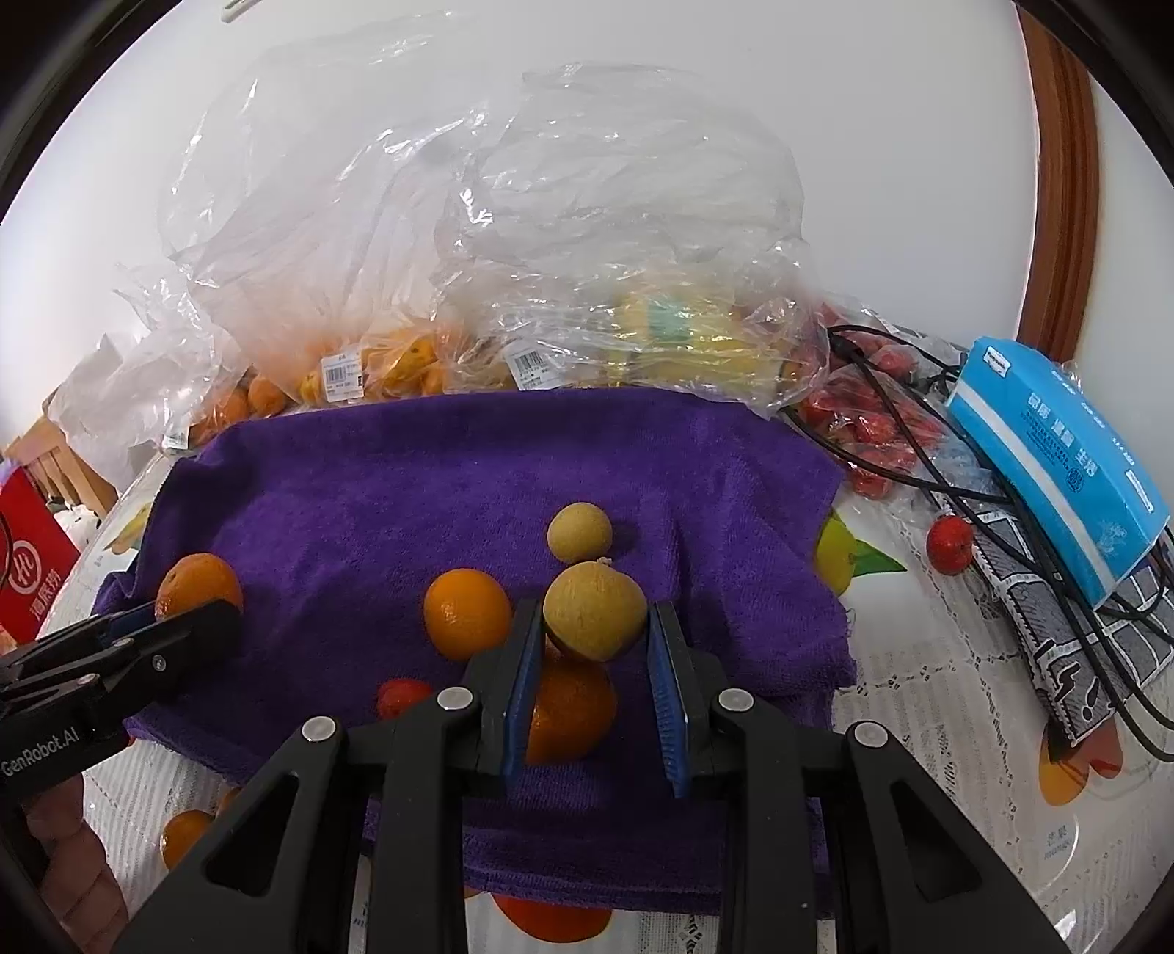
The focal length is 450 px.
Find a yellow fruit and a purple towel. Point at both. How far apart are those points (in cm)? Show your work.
Yellow fruit: pixel (593, 607), depth ≈ 10.8 cm
Purple towel: pixel (336, 514), depth ≈ 22.0 cm
Gap in the image plane ≈ 14.4 cm
Depth gap = 22.0 - 10.8 = 11.2 cm
Straight-line distance = sqrt(gap in the image plane^2 + depth gap^2) = sqrt(14.4^2 + 11.2^2) = 18.2 cm
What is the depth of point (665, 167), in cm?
14.0
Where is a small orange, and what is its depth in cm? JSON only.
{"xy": [467, 604], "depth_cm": 14.2}
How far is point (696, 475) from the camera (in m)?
0.20
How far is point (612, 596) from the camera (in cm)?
11.0
